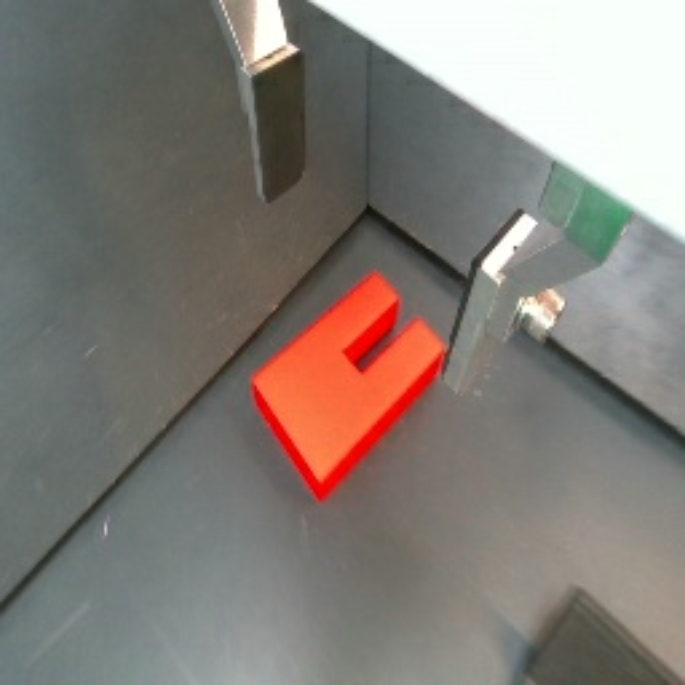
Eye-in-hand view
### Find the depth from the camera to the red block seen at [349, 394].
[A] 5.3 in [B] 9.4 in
B

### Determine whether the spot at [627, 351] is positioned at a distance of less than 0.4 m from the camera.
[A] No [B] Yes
B

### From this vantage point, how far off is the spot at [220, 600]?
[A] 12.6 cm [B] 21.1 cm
B

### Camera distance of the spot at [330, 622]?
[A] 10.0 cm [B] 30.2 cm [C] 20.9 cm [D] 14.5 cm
C

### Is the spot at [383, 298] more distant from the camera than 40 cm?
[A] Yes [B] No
B

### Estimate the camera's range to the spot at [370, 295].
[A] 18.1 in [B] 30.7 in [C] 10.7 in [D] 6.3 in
C

